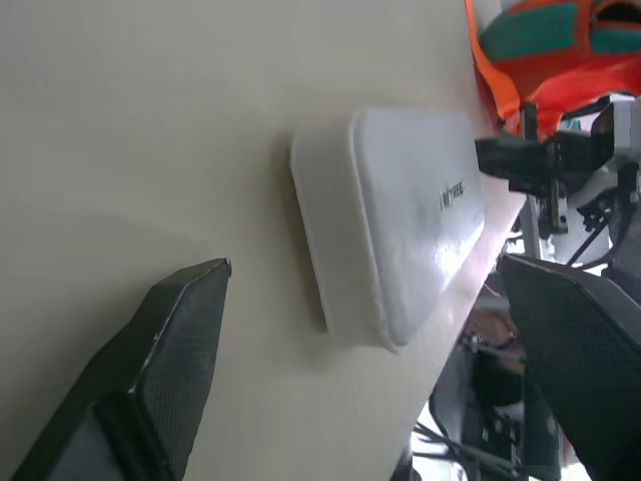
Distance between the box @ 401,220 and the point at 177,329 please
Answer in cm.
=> 8.0 centimetres
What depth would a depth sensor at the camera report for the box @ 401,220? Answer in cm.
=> 12.6 centimetres
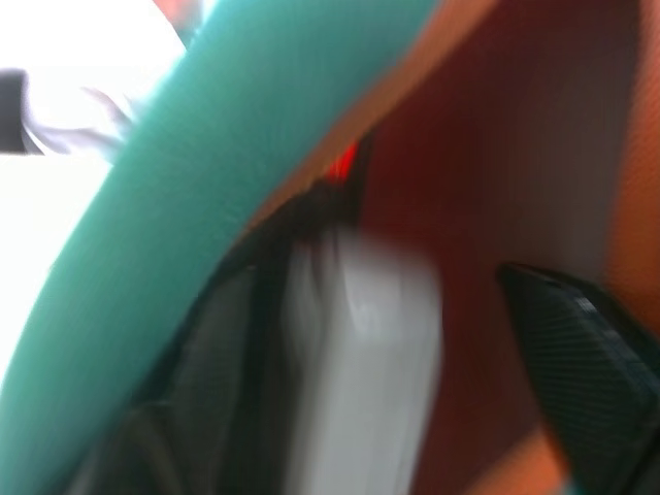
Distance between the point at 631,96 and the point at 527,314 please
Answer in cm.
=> 4.3 centimetres
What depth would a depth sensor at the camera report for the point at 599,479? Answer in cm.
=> 6.1 centimetres
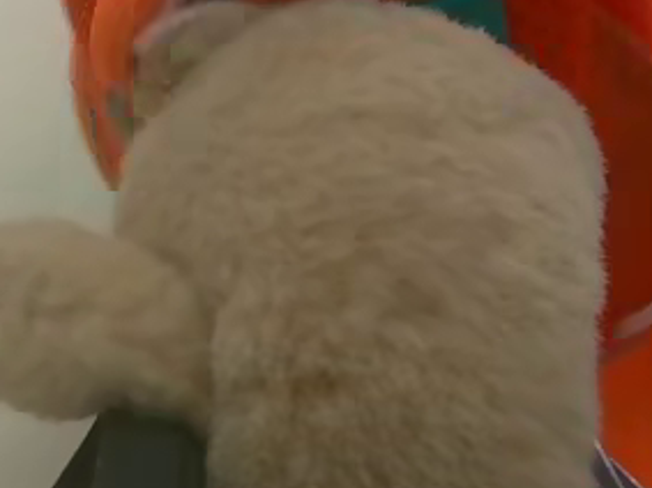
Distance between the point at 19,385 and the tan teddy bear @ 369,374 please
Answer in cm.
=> 2.9 centimetres
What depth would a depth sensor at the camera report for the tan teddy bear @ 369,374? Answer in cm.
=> 6.4 centimetres
